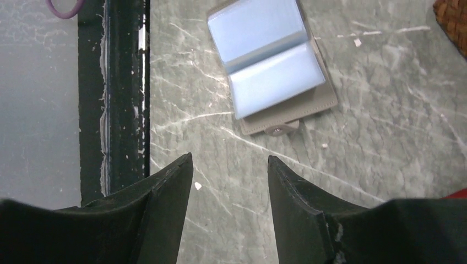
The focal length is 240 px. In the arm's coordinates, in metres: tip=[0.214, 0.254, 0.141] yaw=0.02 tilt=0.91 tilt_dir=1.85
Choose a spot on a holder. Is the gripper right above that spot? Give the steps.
Holder: pixel (275, 77)
Where the gripper would land: (269, 146)
Gap right in the picture: about 0.010 m
Gap up in the picture: about 0.074 m
Picture right, in the arm's axes = (cos(yaw), sin(yaw)) = (cos(0.02), sin(0.02)) = (1.000, 0.020)
Picture up, in the arm's axes = (-sin(yaw), cos(yaw)) = (-0.020, 1.000)
Move = gap right * picture right + gap up * picture up = 0.010 * (1.000, 0.020) + 0.074 * (-0.020, 1.000) = (0.009, 0.074) m
New position = tip + move = (0.214, 0.254) + (0.009, 0.074) = (0.223, 0.328) m
Length of the move = sqrt(0.009^2 + 0.074^2) = 0.075 m
Lined up (within 0.02 m)? 0.075 >= 0.02, so no
